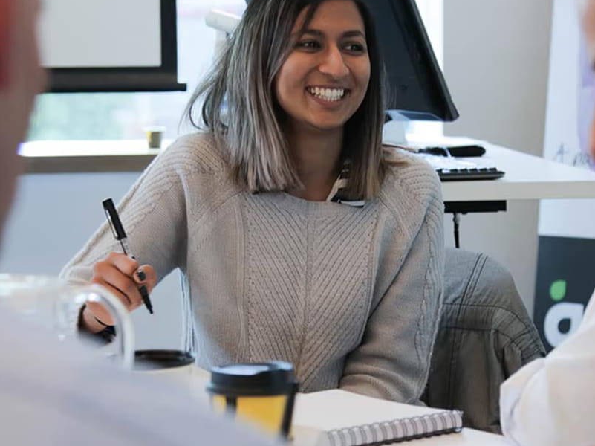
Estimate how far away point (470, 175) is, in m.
2.31
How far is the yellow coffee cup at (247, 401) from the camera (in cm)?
121.5
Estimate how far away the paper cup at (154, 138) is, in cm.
323.3
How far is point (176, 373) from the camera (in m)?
1.43
